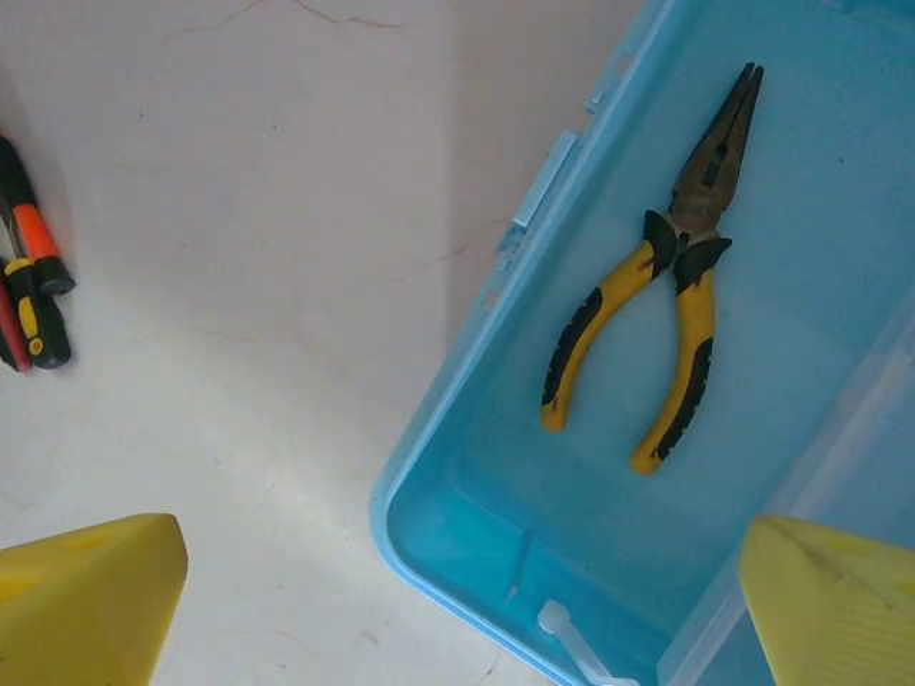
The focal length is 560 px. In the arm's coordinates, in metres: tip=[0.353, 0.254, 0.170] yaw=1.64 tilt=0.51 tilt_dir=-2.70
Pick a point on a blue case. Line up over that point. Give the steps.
Blue case: at (501, 515)
Spot straight below the gripper: (531, 425)
Gap right in the image ≈ -0.013 m
Gap up in the image ≈ -0.039 m
Image right, in the arm's axes = (cos(yaw), sin(yaw)) = (cos(1.64), sin(1.64)) = (-0.069, 0.998)
Image up, in the arm's axes = (-sin(yaw), cos(yaw)) = (-0.998, -0.069)
Move = gap right × image right + gap up × image up = -0.013 × (-0.069, 0.998) + (-0.039) × (-0.998, -0.069) = (0.040, -0.010) m
Goal = tip + move = (0.353, 0.254) + (0.040, -0.010) = (0.393, 0.244) m
Distance to move = √(0.040² + (-0.010)²) = 0.041 m
Already lined up (within 0.02 m)? 0.041 ≥ 0.02, so no
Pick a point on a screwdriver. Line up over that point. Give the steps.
Screwdriver: at (52, 275)
Spot straight below the gripper: (531, 425)
Gap right in the image ≈ -0.248 m
Gap up in the image ≈ 0.069 m
Image right, in the arm's axes = (cos(yaw), sin(yaw)) = (cos(1.64), sin(1.64)) = (-0.069, 0.998)
Image up, in the arm's axes = (-sin(yaw), cos(yaw)) = (-0.998, -0.069)
Move = gap right × image right + gap up × image up = -0.248 × (-0.069, 0.998) + 0.069 × (-0.998, -0.069) = (-0.052, -0.252) m
Goal = tip + move = (0.353, 0.254) + (-0.052, -0.252) = (0.301, 0.002) m
Distance to move = √((-0.052)² + (-0.252)²) = 0.257 m
Already lined up (within 0.02 m)? 0.257 ≥ 0.02, so no
